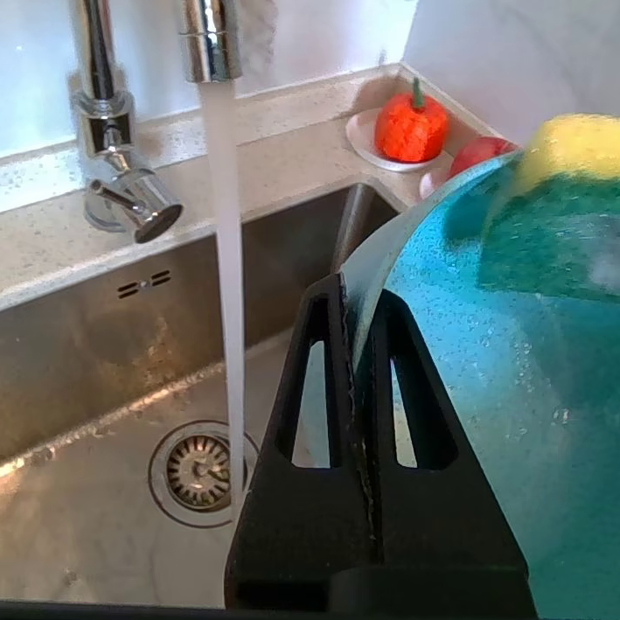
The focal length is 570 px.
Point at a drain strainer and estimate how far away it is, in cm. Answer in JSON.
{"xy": [189, 466], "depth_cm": 58.9}
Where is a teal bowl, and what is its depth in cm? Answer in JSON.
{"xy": [604, 418], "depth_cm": 15.9}
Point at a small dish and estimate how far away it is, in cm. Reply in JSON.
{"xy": [359, 125], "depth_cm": 58.9}
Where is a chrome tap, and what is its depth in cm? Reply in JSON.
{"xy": [127, 191], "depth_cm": 38.0}
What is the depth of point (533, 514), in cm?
15.5
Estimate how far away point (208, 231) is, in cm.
49.9
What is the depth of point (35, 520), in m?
0.538
